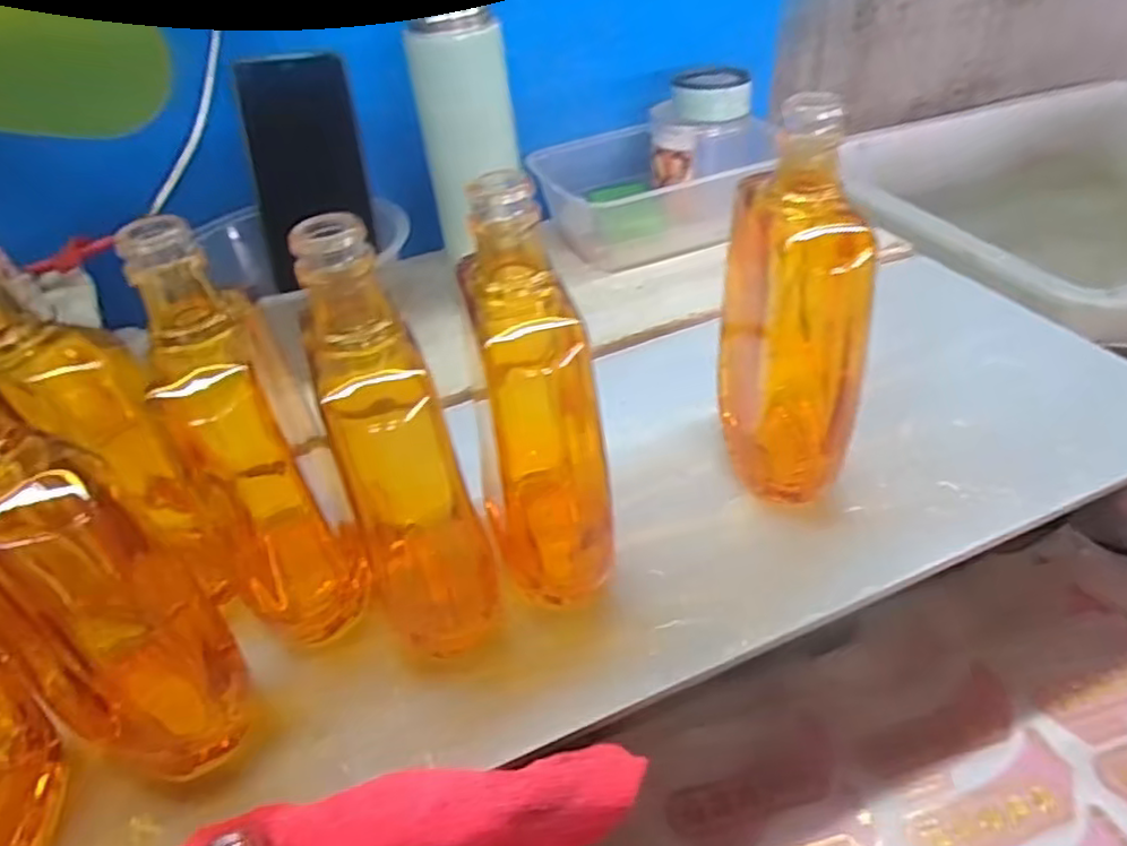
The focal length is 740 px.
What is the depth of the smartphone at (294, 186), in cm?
51.4
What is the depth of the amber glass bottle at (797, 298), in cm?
36.3
